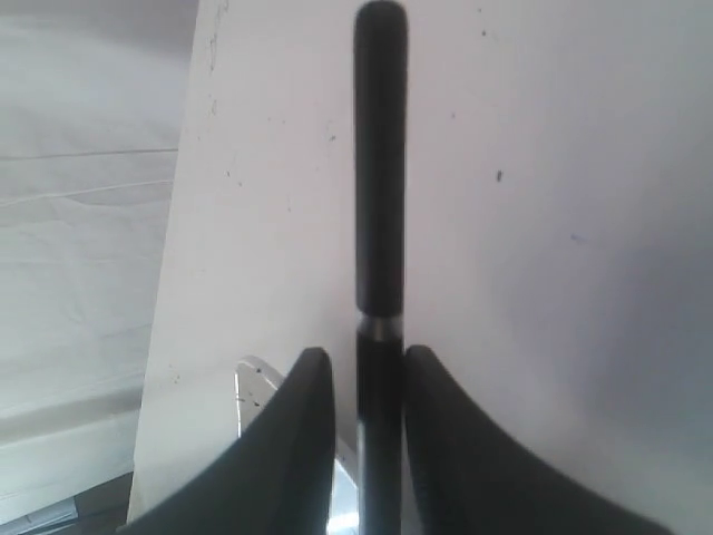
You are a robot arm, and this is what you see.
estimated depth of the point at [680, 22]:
8.3 cm.
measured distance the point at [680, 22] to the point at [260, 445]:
8.9 cm.
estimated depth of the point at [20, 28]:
34.9 cm.
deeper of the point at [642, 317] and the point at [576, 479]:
The point at [576, 479].
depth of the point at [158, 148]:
49.9 cm.
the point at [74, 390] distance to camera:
86.4 cm.
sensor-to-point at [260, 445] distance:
8.2 cm.
